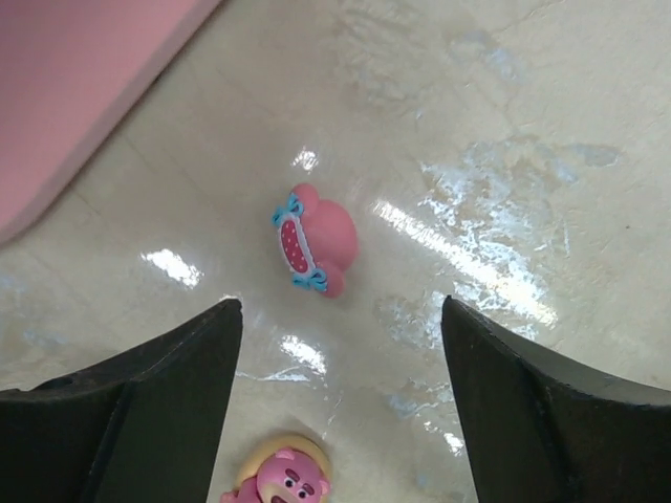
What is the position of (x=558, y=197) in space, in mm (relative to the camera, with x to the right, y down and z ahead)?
(127, -36, 243)

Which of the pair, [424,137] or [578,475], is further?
[424,137]

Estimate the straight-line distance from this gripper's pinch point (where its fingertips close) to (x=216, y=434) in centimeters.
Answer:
5.7

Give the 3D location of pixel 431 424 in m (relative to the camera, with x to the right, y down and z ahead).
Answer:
(0.053, 0.100, 0.247)

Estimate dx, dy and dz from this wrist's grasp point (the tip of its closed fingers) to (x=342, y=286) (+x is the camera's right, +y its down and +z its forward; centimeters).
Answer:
(0.1, -0.4, 5.7)

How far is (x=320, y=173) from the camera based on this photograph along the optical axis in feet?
0.81

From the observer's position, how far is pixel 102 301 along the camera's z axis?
25.0 centimetres

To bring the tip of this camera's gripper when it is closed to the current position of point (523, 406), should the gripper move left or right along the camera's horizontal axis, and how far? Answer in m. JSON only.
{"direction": "right", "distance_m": 0.037}

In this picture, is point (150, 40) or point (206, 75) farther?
point (206, 75)

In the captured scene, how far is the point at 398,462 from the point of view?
248 mm

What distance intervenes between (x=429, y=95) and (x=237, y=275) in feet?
0.51

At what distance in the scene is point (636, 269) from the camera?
0.24 metres

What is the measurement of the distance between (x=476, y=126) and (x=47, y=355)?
0.969 feet

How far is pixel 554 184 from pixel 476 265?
0.07 metres

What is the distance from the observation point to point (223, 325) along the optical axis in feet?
0.42

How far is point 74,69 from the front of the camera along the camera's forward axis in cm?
22.0

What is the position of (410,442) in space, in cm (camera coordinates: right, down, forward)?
(4.0, 11.1, 24.7)

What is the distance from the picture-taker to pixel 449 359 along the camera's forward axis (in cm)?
13.9

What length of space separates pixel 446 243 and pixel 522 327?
68mm

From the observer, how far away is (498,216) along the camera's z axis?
24.4 centimetres

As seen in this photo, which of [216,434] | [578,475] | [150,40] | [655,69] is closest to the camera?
[578,475]

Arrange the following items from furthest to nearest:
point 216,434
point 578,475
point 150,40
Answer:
point 150,40
point 216,434
point 578,475

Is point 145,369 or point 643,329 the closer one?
point 145,369

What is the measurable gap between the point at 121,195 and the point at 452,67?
213 mm

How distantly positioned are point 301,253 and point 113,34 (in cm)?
16.0

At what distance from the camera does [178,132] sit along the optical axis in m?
0.25

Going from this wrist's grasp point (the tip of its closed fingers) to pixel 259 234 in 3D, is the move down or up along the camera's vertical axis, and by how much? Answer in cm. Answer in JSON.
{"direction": "up", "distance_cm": 3.2}
